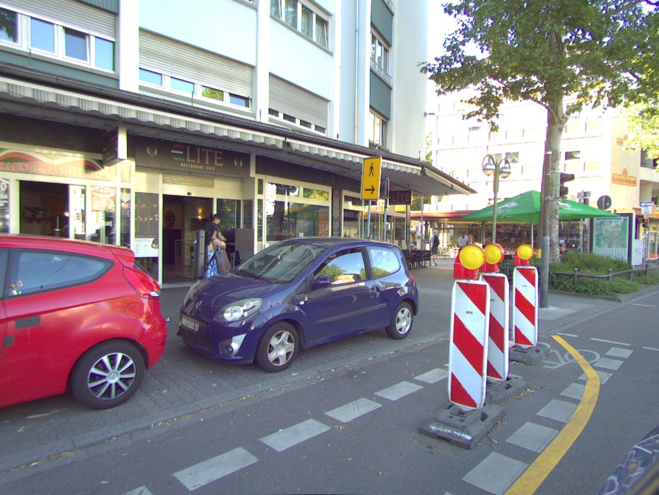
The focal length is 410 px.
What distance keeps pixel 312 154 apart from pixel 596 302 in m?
7.86

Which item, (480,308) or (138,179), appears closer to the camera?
(480,308)

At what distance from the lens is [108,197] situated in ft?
28.4

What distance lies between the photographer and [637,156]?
31355mm

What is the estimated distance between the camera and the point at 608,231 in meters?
16.1

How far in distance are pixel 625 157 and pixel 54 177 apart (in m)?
35.7

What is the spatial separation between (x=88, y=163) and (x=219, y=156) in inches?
119

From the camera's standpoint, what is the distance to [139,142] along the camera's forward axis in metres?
8.98

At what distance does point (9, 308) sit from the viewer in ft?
9.81

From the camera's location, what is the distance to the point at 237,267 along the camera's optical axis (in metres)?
5.71

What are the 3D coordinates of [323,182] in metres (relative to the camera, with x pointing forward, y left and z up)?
(13.59, 0.23, 2.08)

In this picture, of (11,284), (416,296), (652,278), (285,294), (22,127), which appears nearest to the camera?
(11,284)

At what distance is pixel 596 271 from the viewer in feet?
37.9

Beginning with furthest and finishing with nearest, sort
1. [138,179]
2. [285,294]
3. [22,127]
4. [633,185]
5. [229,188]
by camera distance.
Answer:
[633,185], [229,188], [138,179], [22,127], [285,294]

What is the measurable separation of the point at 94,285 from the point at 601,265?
13325 mm

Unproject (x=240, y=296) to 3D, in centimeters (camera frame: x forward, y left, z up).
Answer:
(452, 99, -53)

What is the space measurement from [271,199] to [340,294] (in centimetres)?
736

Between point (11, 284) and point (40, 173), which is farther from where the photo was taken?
point (40, 173)

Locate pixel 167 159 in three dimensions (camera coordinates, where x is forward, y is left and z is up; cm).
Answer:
(945, 381, 197)

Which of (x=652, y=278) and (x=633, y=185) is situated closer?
(x=652, y=278)

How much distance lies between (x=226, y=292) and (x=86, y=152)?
229 inches

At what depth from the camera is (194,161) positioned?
389 inches

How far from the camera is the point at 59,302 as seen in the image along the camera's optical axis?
127 inches
